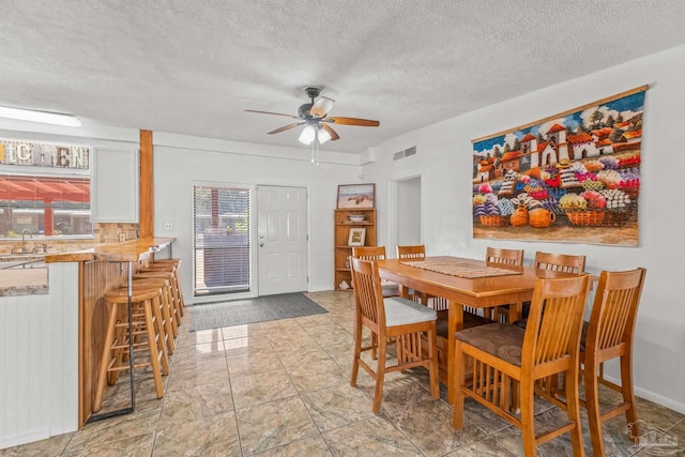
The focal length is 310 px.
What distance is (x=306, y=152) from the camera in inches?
220

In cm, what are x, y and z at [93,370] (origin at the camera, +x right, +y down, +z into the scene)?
(-168, 96, 211)

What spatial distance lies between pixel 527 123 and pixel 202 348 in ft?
13.1

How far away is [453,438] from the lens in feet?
5.97

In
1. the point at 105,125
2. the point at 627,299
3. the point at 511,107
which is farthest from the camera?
the point at 105,125

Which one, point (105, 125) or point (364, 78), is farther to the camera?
point (105, 125)

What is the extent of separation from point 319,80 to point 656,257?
3.03 metres

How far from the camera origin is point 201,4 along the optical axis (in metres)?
1.88

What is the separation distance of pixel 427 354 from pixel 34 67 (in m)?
3.99

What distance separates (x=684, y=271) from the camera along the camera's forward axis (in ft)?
7.10

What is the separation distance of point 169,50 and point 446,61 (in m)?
2.19

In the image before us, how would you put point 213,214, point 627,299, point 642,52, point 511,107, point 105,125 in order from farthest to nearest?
point 213,214
point 105,125
point 511,107
point 642,52
point 627,299

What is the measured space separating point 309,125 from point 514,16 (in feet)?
6.13

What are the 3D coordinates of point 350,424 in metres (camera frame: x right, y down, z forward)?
(0.05, 1.23, 1.95)

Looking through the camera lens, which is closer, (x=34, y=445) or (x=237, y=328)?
(x=34, y=445)

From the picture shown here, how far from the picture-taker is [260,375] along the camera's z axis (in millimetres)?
2594

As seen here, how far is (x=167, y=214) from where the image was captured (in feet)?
15.4

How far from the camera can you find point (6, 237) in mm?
3986

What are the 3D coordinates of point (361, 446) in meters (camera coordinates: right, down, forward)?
(0.11, 1.23, 1.75)

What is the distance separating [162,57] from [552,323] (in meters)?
3.21

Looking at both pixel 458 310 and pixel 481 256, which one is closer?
pixel 458 310

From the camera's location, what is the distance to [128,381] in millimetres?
2504

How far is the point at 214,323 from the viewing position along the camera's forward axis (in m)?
3.91
